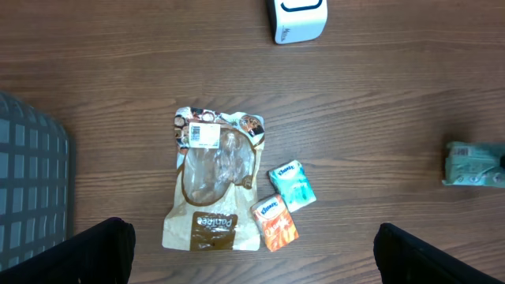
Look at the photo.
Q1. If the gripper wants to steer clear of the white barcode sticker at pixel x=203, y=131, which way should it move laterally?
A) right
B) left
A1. A

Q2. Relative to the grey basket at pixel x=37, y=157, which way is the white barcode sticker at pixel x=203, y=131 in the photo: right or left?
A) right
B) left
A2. A

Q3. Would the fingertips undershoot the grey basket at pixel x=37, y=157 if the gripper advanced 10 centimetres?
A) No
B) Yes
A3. B

